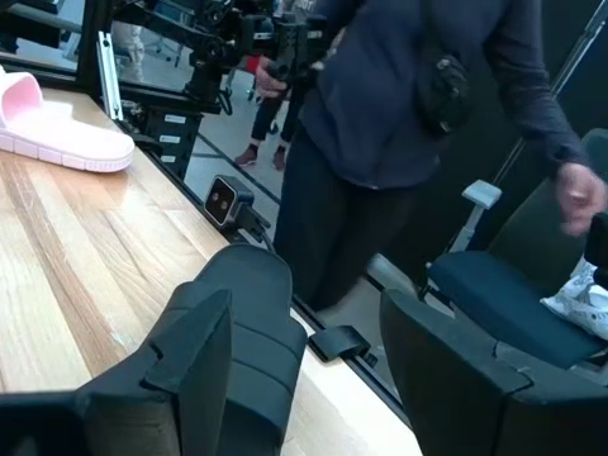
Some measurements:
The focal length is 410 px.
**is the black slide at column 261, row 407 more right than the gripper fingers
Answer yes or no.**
no

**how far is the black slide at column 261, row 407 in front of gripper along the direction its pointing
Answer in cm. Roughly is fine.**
7 cm

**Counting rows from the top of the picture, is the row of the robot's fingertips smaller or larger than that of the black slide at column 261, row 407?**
smaller

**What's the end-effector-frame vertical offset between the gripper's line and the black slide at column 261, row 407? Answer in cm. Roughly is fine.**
down by 10 cm

